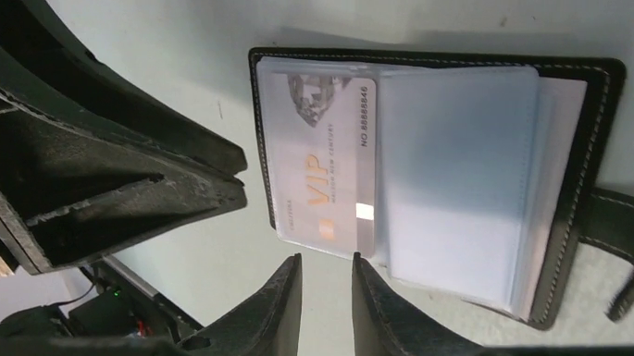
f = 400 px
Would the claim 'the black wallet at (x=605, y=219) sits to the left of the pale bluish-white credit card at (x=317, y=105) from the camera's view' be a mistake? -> yes
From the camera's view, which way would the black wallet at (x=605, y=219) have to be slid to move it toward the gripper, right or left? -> left
